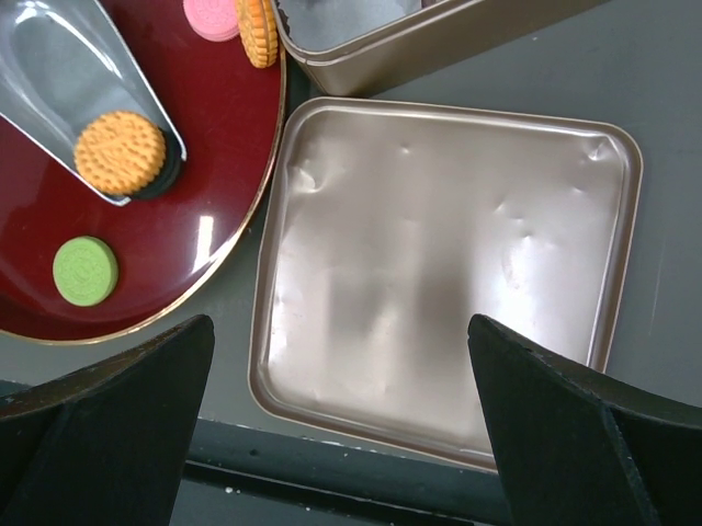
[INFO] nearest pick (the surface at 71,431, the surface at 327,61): The surface at 71,431.
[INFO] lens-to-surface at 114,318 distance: 27.6cm.
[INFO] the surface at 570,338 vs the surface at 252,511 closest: The surface at 570,338.
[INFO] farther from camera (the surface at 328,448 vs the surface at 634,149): The surface at 328,448.
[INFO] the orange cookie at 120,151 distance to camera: 23.6cm.
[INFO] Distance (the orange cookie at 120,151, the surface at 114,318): 10.8cm.
